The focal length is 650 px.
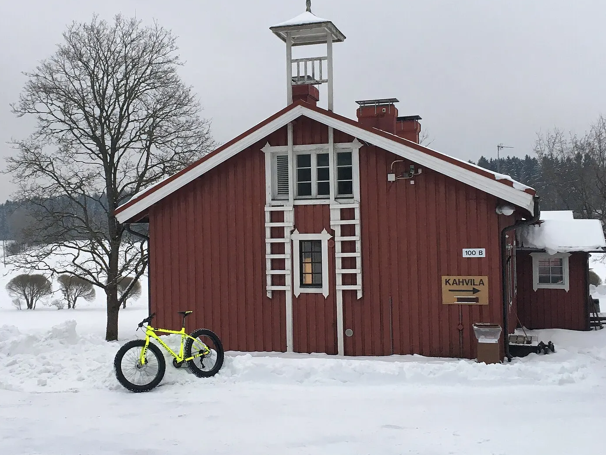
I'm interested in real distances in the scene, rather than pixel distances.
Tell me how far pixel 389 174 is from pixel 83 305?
2553 centimetres

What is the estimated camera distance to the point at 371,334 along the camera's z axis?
1302cm

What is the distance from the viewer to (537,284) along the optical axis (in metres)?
17.3

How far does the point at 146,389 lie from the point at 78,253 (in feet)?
40.1

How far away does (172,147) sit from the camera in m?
20.4

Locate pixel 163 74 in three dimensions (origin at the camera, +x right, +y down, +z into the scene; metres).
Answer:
(-4.40, -4.84, 20.41)

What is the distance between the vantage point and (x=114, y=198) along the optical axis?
787 inches

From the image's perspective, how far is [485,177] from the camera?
12.1 metres

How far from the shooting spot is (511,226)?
493 inches

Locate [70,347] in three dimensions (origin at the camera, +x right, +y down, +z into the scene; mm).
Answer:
(-4644, 2390, 12858)

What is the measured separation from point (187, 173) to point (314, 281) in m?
3.48

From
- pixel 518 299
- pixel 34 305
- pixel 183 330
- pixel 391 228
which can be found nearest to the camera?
pixel 183 330

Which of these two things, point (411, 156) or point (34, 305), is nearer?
point (411, 156)

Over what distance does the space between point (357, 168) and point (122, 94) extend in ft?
32.9

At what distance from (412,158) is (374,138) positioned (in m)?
0.84

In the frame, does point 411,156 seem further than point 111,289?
No

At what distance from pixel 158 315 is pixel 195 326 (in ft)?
2.91

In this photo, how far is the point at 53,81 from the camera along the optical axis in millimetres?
19468

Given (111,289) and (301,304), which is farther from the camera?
(111,289)

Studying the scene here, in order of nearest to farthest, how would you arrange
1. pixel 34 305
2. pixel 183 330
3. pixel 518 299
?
pixel 183 330, pixel 518 299, pixel 34 305

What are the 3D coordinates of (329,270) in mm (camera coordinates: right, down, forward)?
(532, 868, 13220)

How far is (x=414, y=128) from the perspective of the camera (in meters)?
17.4

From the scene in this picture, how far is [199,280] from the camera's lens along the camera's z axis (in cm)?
1387
